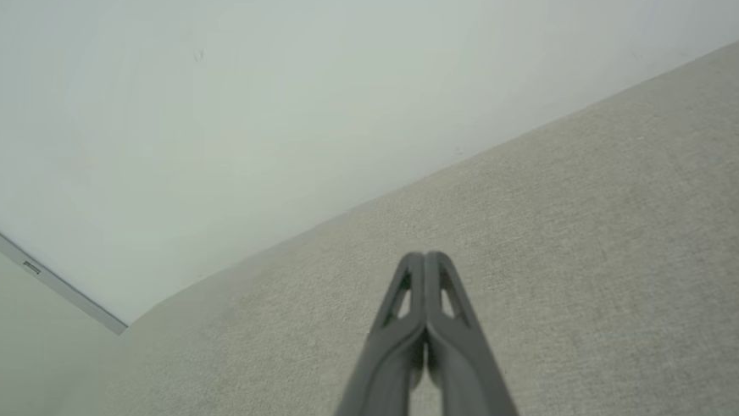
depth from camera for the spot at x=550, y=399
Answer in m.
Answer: The depth is 0.192 m.
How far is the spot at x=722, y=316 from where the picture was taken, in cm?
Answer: About 17.3 cm.
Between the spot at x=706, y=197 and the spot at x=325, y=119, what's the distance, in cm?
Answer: Looks like 53.4 cm.
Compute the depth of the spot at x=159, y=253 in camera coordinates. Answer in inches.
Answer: I'd say 36.8 in.
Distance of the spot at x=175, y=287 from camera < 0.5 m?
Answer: no
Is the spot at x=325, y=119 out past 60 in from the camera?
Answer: no
